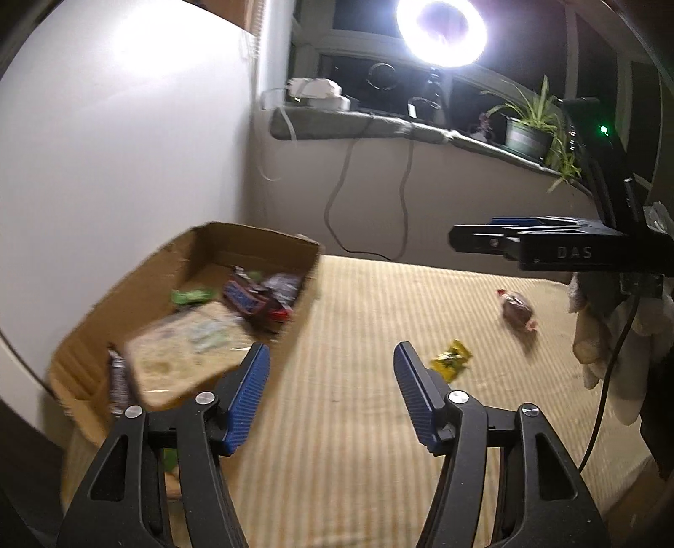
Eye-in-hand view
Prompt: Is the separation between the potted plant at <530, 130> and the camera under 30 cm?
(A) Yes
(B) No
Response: B

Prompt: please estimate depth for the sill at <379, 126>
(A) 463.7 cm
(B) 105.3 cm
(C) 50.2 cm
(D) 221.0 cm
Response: C

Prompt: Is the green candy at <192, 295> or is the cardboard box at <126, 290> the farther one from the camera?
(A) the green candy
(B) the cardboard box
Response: A

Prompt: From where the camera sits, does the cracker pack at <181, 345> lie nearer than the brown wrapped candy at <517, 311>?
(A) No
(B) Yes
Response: B

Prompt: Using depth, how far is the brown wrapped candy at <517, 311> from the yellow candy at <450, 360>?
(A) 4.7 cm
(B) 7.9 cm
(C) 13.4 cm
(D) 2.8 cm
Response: C

